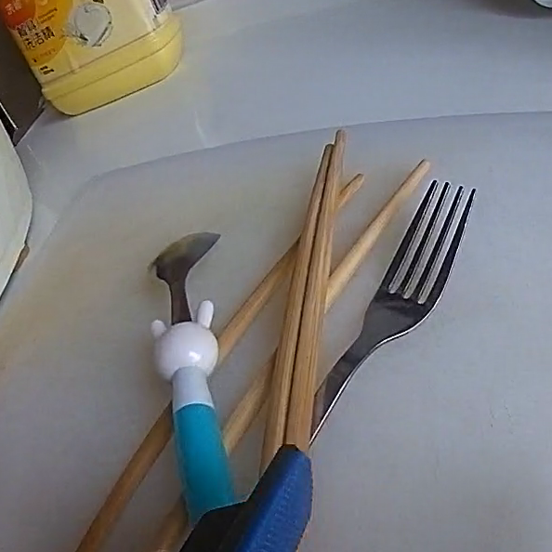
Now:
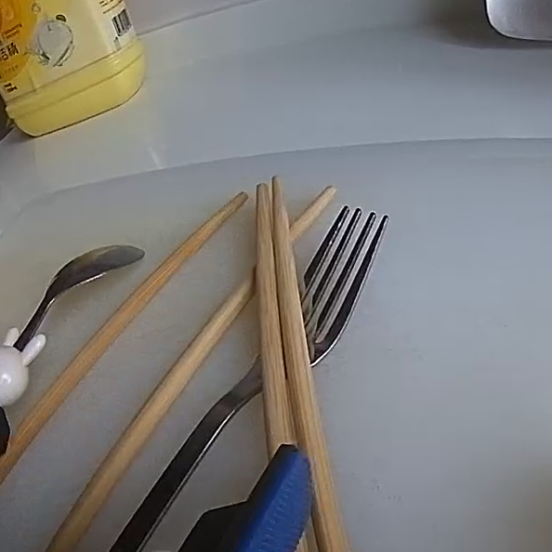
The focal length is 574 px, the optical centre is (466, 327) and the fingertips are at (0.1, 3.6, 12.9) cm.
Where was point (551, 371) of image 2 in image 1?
out of view
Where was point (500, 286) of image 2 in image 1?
out of view
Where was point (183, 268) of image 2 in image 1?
[271, 243]
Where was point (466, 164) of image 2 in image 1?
[530, 135]
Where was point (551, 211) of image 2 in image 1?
out of view
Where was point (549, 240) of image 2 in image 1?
out of view
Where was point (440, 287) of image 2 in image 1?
[521, 251]
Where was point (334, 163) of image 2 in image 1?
[397, 136]
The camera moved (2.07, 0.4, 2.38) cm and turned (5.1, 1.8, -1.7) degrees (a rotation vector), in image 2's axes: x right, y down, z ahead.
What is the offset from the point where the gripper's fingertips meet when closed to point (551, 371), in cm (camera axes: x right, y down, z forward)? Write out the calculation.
In image 1: out of view, so can't triangulate
Estimated depth ≈ 15.0 cm
Right of the camera = (x - centre x) * depth / focal length = (551 - 466) * 15.0 / 574 = 2.2 cm
Down from the camera = (y - centre y) * depth / focal length = (371 - 327) * 15.0 / 574 = 1.1 cm
Offset = (right, down, depth) - fingertips = (2.2, 1.1, 15.0) - (0.1, 3.6, 12.9) = (2.1, -2.5, 2.1) cm
Would the fingertips close on that exact spot? no
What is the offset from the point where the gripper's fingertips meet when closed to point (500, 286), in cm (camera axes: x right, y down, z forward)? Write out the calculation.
In image 1: out of view, so can't triangulate
Estimated depth ≈ 17.2 cm
Right of the camera = (x - centre x) * depth / focal length = (500 - 466) * 17.2 / 574 = 1.0 cm
Down from the camera = (y - centre y) * depth / focal length = (286 - 327) * 17.2 / 574 = -1.2 cm
Offset = (right, down, depth) - fingertips = (1.0, -1.2, 17.2) - (0.1, 3.6, 12.9) = (0.9, -4.8, 4.3) cm
Would the fingertips close on that exact spot? no
